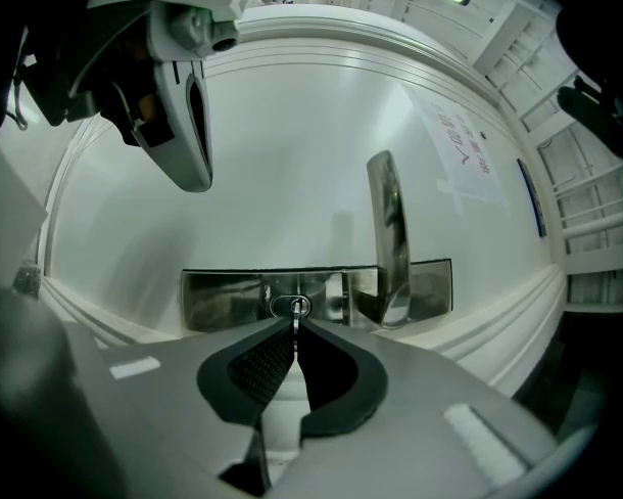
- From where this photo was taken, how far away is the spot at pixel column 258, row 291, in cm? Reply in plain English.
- The camera is 14.0 cm from the spot at pixel column 258, row 291.
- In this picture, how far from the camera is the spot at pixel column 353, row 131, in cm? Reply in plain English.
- Roughly 18.2 cm.
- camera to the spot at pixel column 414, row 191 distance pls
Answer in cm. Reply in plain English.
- Maybe 17.7 cm.
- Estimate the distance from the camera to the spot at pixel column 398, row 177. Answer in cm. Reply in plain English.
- Somewhere near 17.8 cm.
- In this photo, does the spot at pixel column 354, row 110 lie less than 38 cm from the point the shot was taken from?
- yes
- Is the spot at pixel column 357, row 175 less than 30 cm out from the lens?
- yes
